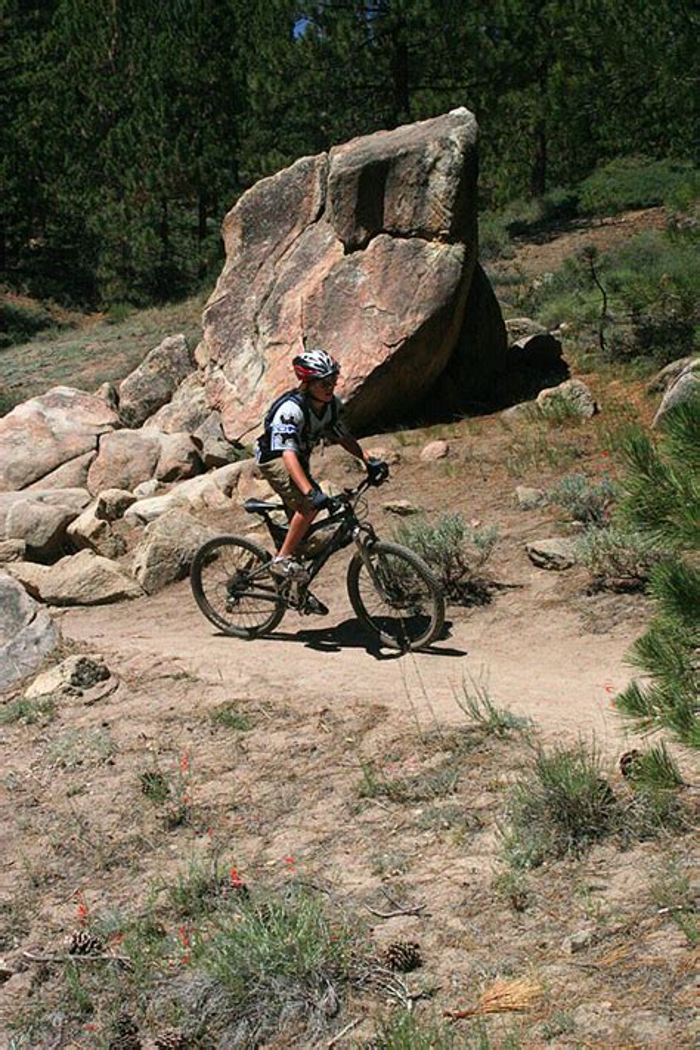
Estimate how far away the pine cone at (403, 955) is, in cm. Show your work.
Edges: (383, 957), (421, 957)
True size ≈ 12.5 cm
Size in pixels = 421 - 383 = 38 px
Focal length ≈ 1110 px
Depth = focal length · true size / size in pixels = 1110 · 12.5 / 38 = 365.1 cm
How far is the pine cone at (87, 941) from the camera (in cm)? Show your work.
Edges: (68, 945), (103, 945)
True size ≈ 13.0 cm
Size in pixels = 103 - 68 = 35 px
Depth = focal length · true size / size in pixels = 1110 · 13.0 / 35 = 412.3 cm
